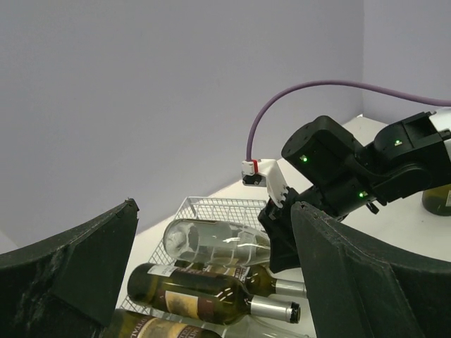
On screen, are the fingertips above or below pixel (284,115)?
Below.
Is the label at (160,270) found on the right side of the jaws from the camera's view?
No.
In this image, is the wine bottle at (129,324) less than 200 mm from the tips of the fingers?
No.
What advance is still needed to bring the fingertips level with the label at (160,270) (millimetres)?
~93 mm.
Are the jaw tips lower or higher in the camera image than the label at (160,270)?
Higher.
